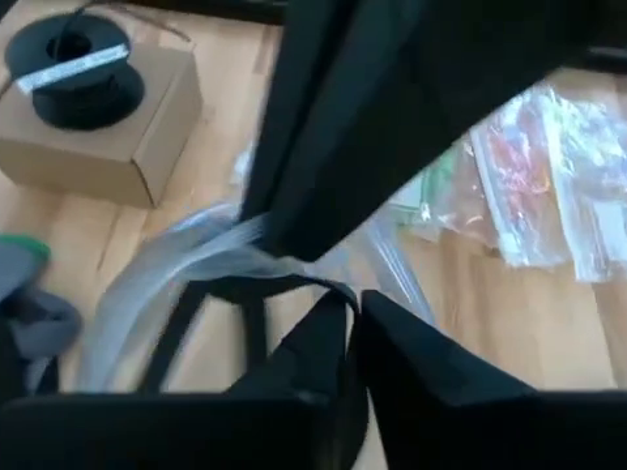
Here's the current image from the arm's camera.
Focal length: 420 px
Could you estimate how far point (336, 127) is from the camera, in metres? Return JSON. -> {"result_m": 0.063}
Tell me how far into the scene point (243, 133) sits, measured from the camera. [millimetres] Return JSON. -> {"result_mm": 333}
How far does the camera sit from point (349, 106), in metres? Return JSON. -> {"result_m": 0.061}
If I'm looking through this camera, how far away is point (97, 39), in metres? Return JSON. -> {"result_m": 0.249}
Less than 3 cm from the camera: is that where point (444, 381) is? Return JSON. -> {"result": false}
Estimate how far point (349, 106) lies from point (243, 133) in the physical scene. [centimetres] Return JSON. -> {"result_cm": 28.5}
